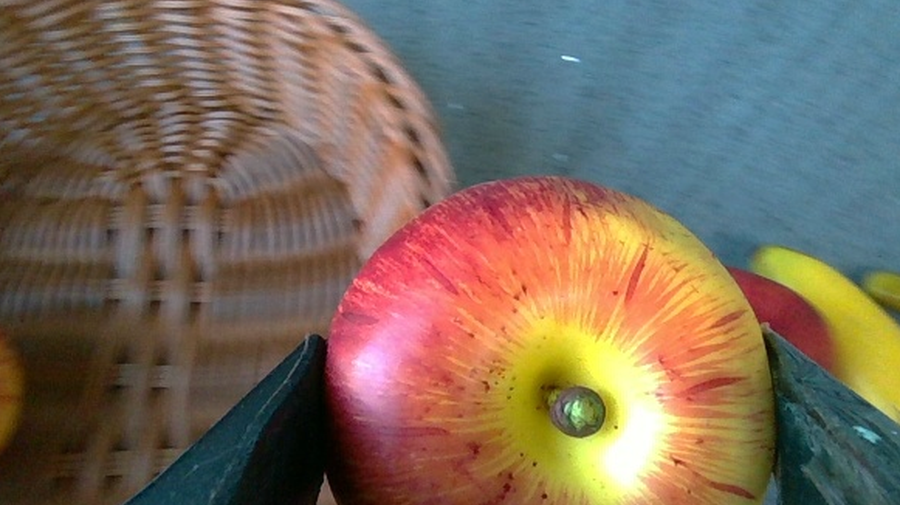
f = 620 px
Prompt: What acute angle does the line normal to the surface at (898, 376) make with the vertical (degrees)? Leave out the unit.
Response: 1

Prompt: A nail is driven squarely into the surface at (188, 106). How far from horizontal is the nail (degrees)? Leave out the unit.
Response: 41

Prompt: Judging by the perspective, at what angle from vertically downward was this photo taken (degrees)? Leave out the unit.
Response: 21

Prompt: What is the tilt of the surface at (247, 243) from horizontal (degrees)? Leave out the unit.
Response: 3

